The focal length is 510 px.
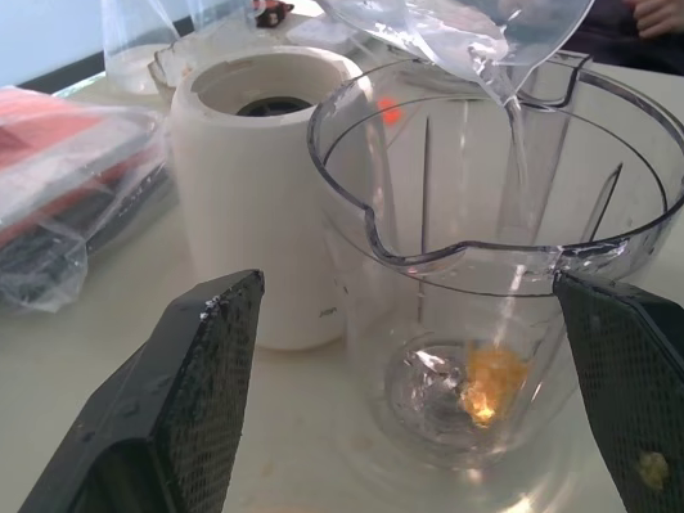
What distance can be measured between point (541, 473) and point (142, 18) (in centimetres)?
59.6

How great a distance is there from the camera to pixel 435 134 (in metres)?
0.24

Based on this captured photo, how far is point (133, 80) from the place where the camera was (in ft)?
1.91

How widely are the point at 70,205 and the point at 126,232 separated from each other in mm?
58

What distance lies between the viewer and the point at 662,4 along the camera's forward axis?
0.87 meters

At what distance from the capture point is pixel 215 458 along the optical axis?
7.2cm

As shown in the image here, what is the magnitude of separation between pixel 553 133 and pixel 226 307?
18.6 cm

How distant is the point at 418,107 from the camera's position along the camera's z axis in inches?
9.16

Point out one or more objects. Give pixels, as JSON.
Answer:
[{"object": "orange segment", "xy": [494, 381]}]

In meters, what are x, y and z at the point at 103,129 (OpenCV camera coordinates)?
(-0.200, -0.107, 0.429)

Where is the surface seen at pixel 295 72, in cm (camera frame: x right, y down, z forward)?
(-2.8, -11.0, 30.3)

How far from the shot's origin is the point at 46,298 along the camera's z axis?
0.33 m

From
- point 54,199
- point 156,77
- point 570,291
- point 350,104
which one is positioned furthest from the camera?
point 156,77

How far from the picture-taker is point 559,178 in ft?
0.73

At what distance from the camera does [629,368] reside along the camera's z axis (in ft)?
0.24

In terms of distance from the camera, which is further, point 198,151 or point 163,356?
point 198,151

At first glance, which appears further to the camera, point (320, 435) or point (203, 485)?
point (320, 435)

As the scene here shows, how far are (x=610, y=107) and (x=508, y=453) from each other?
0.18 metres
